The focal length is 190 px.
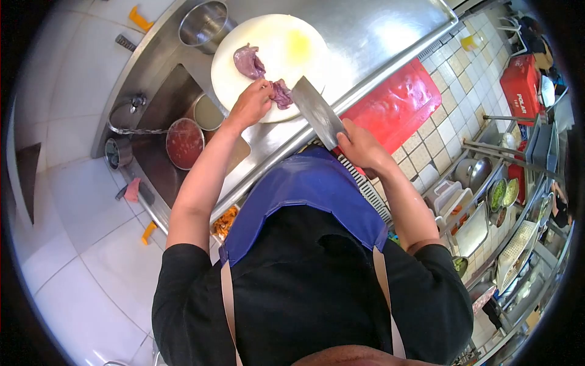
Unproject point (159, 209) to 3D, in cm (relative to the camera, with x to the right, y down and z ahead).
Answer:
(-65.2, 17.8, 73.3)

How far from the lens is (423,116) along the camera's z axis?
765 mm

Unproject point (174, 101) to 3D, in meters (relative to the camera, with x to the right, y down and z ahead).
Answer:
(-0.610, -0.370, 0.777)

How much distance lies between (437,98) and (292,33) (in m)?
0.842

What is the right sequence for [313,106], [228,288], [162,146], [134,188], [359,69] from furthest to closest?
1. [162,146]
2. [134,188]
3. [359,69]
4. [313,106]
5. [228,288]

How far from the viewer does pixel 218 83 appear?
0.498m

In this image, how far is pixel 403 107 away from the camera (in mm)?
755

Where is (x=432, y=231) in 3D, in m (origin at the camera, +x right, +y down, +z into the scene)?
(0.300, 0.126, 0.308)

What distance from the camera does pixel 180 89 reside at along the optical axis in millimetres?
747

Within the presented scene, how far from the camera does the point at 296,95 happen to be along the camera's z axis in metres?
0.474

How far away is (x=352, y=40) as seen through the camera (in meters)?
0.506

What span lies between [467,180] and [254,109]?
1520 mm

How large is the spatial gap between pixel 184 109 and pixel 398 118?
111.3 cm

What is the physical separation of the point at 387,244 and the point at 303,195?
0.515 ft

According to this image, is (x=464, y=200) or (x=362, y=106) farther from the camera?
(x=464, y=200)

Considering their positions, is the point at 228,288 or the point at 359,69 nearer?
the point at 228,288

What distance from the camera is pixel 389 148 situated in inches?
32.96

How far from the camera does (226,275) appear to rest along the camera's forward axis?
187 mm

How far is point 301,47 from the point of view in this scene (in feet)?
1.507

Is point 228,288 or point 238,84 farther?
point 238,84

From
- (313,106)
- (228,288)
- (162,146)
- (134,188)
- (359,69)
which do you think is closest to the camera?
(228,288)

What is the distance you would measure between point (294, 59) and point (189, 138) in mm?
696

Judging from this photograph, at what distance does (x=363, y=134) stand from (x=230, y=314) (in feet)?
1.256
